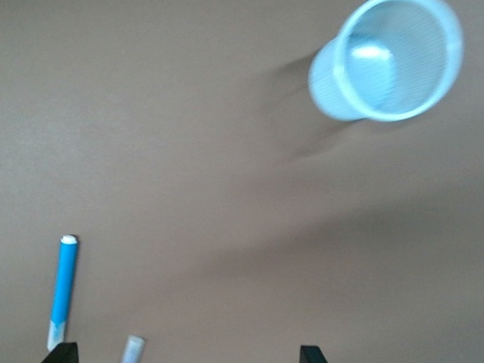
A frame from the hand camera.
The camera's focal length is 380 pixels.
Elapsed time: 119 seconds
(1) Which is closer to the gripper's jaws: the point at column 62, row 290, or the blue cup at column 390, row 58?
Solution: the point at column 62, row 290
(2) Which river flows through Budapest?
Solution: The Danube
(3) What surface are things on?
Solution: They are on a plain, greyish-brown flat surface.
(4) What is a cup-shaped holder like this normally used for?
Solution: It is normally used for holding pens, pencils or other small items.
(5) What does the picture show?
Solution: A light blue mesh-like cup, a blue marker-like stick and part of a pale stick lie on a plain greyish-brown surface, with dark gripper tips at the bottom edge.
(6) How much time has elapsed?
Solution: 119 seconds have elapsed.
